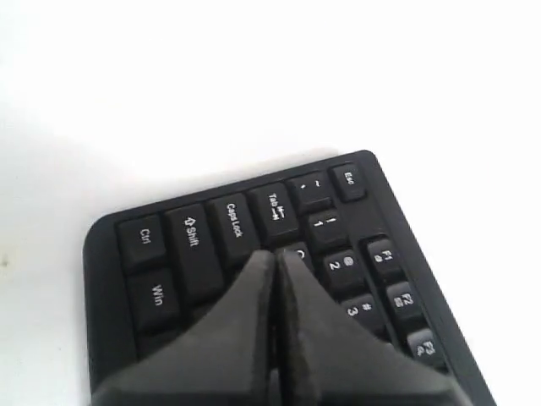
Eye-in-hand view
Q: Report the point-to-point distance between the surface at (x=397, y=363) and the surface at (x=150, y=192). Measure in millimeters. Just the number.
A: 165
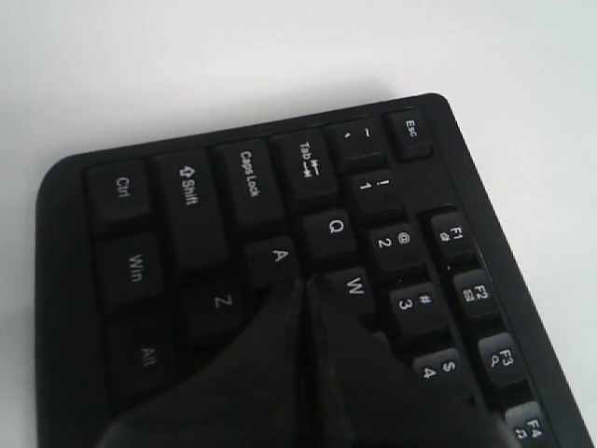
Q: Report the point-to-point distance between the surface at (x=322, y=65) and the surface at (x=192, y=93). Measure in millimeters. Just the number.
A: 54
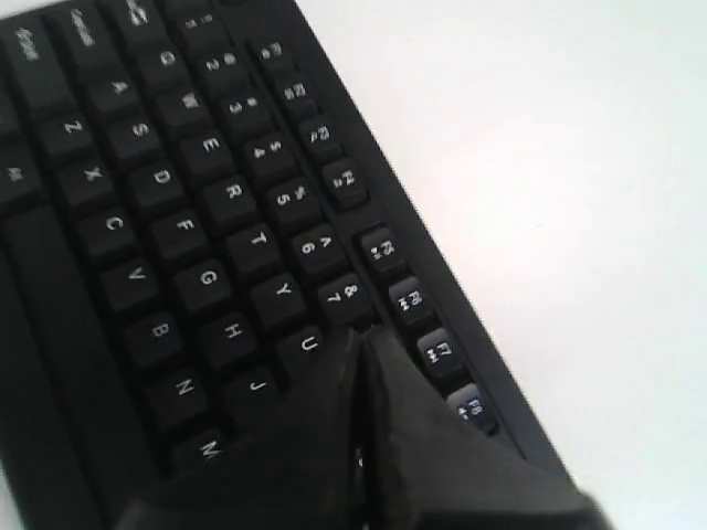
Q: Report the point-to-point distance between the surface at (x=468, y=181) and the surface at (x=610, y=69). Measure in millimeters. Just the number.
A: 100
